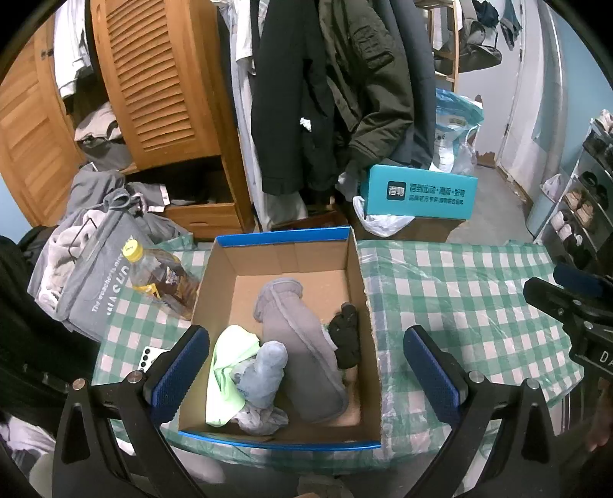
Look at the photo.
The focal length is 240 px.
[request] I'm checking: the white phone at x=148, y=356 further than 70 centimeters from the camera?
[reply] No.
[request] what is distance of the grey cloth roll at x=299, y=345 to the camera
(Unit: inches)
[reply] 11.4 inches.
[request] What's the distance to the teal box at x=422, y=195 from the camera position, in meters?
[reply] 0.560 meters.
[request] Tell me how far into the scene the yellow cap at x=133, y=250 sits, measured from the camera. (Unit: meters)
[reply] 0.264 meters.
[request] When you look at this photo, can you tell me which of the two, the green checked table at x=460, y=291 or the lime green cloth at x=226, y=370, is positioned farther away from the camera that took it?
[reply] The green checked table.
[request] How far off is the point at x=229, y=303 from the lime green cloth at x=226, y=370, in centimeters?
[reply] 13.9 centimeters.
